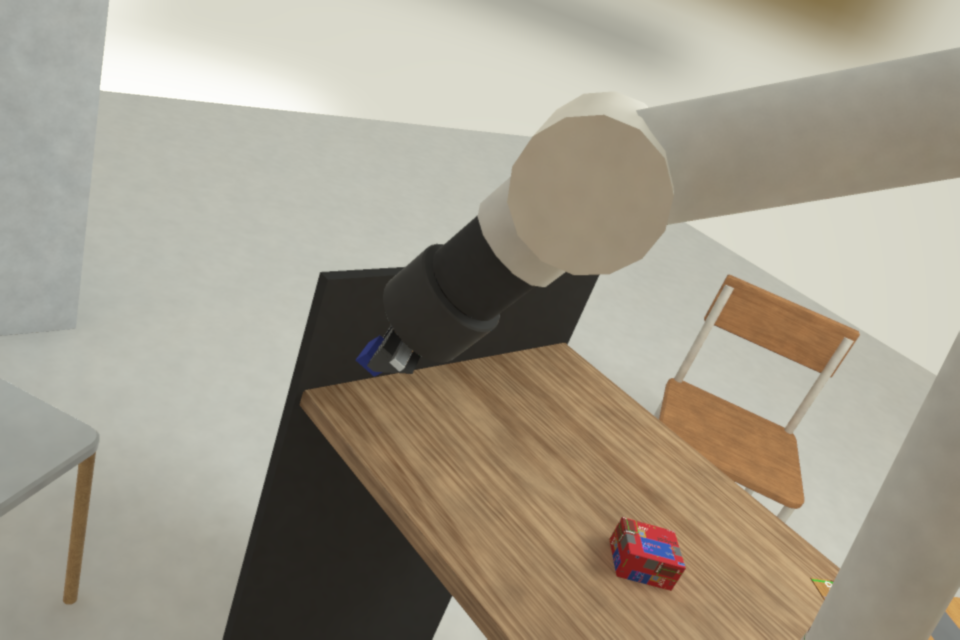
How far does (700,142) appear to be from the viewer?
16.77 inches

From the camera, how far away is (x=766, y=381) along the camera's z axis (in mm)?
3884

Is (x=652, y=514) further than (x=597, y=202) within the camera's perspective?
Yes

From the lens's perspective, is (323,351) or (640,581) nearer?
(640,581)

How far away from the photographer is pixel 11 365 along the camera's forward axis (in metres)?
2.188

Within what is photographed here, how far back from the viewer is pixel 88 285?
2.646 m

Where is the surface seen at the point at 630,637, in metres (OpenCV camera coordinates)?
(0.172, 0.362, 0.864)

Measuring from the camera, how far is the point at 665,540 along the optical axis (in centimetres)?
96.7

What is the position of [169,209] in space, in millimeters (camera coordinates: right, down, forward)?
(-1363, -485, 3327)

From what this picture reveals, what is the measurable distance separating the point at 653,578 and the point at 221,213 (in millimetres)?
2991

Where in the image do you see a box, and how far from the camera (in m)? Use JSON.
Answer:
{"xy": [646, 554], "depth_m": 0.931}

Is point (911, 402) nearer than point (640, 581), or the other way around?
point (640, 581)

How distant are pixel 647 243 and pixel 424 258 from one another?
161 millimetres

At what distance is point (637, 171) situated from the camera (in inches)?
16.40

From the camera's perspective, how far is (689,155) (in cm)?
42.7

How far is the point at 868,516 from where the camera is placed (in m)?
0.560

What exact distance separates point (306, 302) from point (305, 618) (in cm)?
178.5

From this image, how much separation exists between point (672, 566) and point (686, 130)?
66.0 cm
